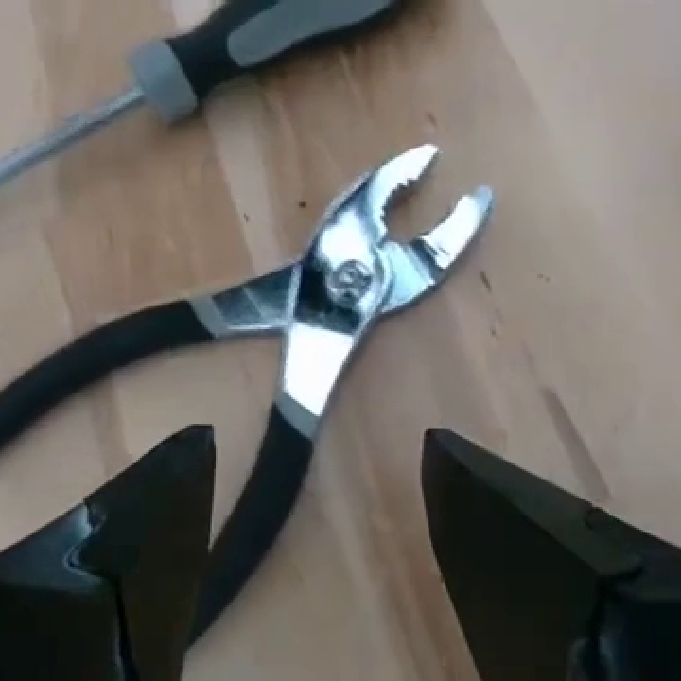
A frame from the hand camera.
Would the fingers be to the left of the dark-handled screwdriver at x=254, y=29 in this picture?
No
Using the dark-handled screwdriver at x=254, y=29 as the anchor, say whether the dark-handled pliers at x=360, y=275 is right or left of it in the image.
Right
With respect to the picture, does the dark-handled pliers at x=360, y=275 head down or up to reach the dark-handled screwdriver at x=254, y=29?
Up
